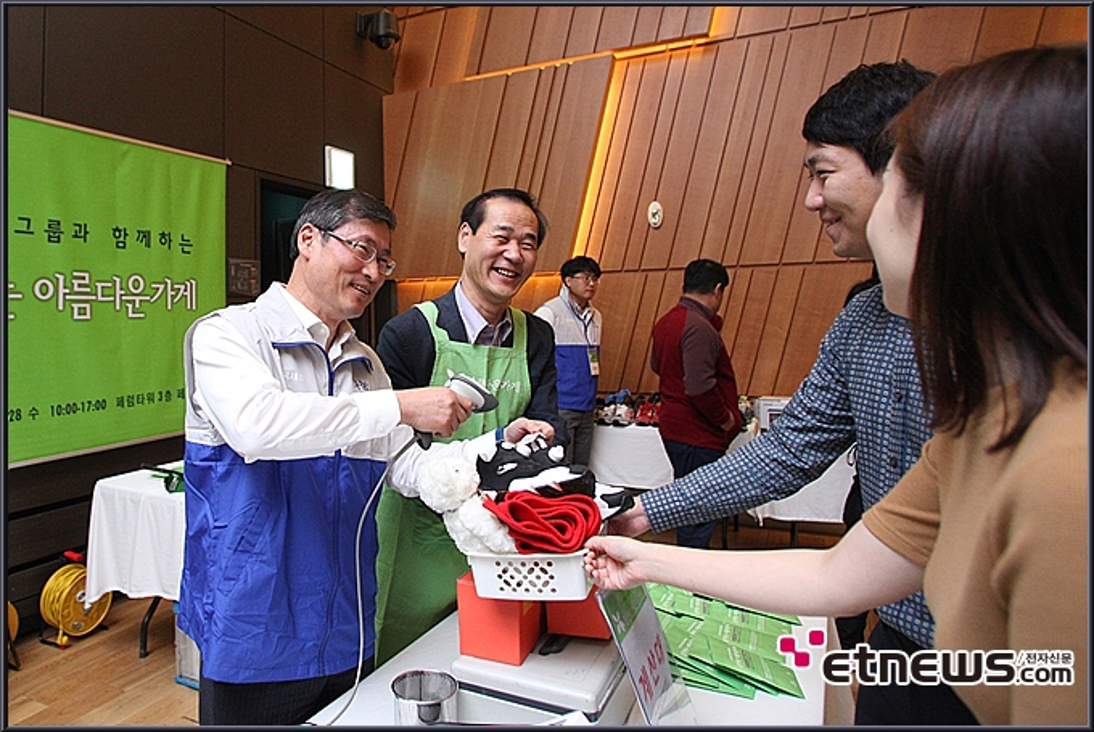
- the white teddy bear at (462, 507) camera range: 133.3 cm.
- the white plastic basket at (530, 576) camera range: 129.8 cm.
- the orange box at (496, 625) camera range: 135.5 cm.
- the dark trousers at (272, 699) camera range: 161.7 cm.
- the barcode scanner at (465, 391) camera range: 168.1 cm.
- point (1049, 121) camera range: 79.4 cm.
